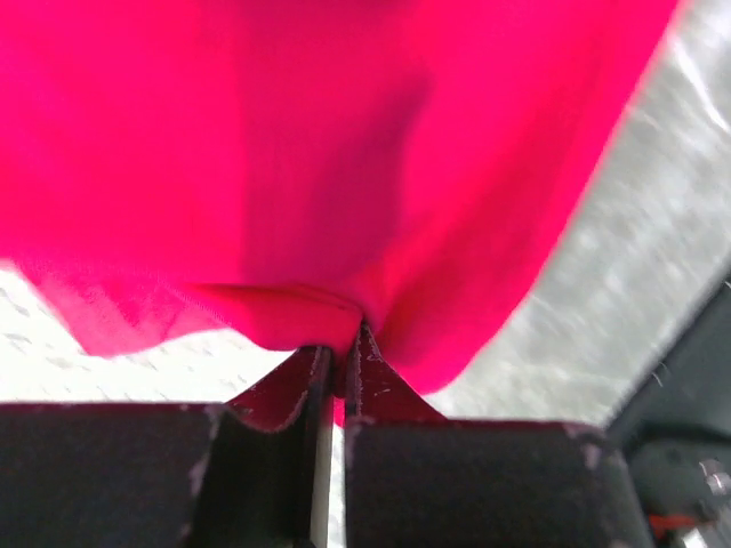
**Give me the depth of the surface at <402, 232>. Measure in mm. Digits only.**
139

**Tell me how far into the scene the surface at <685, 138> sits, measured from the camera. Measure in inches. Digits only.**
5.0

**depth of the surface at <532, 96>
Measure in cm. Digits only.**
11.8

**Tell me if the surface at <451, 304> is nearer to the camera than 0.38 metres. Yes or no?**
Yes.

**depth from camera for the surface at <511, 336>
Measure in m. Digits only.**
0.169

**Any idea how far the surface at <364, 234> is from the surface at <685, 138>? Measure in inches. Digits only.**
3.8

